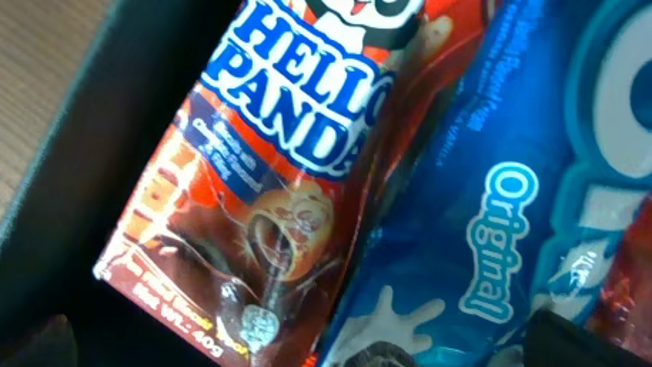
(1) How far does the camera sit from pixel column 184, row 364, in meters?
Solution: Somewhere near 0.141m.
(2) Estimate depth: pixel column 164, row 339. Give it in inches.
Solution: It's about 5.6in away.
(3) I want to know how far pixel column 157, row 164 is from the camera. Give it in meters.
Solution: About 0.117m.
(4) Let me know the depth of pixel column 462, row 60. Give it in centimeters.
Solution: Pixel column 462, row 60 sits about 9.9cm away.
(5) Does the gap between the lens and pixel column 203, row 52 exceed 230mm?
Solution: No
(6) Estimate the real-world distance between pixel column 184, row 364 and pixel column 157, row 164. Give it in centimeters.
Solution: My estimate is 6.5cm.
